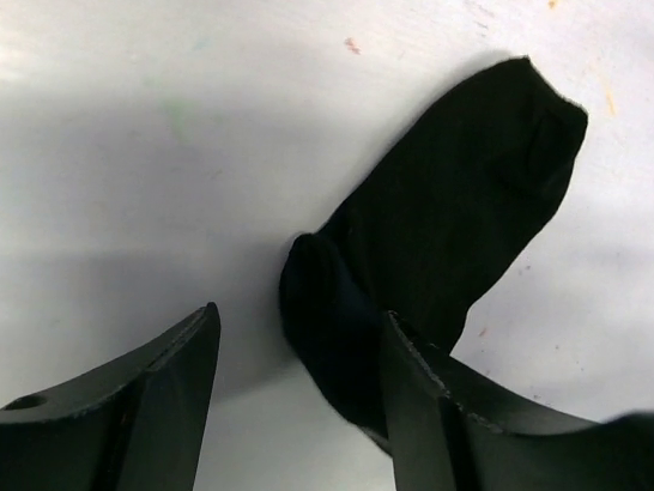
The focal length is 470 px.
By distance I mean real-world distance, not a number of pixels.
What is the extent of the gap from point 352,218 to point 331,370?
56mm

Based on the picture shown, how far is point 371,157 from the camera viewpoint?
0.568 feet

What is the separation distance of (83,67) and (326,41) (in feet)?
0.242

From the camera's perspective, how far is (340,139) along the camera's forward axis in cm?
16.5

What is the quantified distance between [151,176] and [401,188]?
0.092 metres

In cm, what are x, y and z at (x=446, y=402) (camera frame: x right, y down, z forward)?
(2.0, 2.6, 7.8)

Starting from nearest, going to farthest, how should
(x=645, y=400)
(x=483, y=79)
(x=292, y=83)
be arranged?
(x=292, y=83)
(x=483, y=79)
(x=645, y=400)

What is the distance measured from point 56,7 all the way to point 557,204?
0.710ft

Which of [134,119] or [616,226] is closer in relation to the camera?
[134,119]

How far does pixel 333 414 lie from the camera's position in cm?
19.1

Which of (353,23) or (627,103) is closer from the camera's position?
(353,23)

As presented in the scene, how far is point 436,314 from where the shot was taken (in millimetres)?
204

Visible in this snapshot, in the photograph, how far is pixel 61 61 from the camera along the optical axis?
116 mm

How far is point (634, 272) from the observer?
303mm

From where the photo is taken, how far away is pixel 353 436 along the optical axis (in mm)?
200

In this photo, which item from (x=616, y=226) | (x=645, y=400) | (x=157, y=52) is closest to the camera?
(x=157, y=52)

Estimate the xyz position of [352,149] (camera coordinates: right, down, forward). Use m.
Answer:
(0.009, -0.034, 0.168)

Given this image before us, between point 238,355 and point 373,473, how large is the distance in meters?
0.099

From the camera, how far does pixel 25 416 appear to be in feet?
0.204

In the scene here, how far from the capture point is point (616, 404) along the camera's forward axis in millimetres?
335

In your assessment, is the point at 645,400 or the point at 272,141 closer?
the point at 272,141

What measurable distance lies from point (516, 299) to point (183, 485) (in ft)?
0.617

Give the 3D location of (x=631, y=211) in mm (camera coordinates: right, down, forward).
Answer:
(183, -20, 284)
